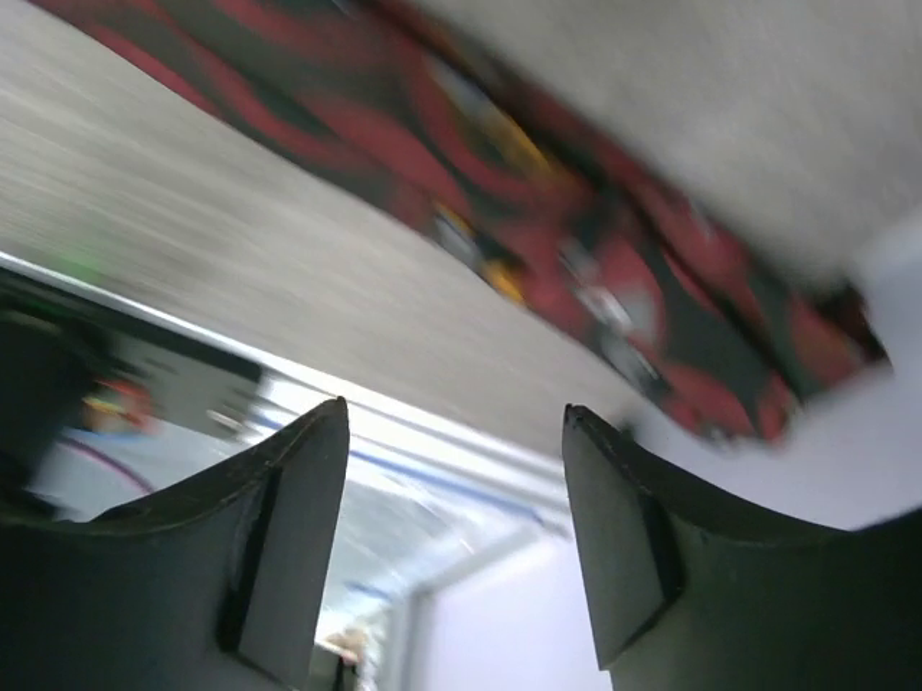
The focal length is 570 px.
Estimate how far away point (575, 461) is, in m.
0.131
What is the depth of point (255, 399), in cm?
28.6
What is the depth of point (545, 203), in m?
0.175
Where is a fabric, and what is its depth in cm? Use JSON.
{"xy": [382, 101], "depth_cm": 15.7}
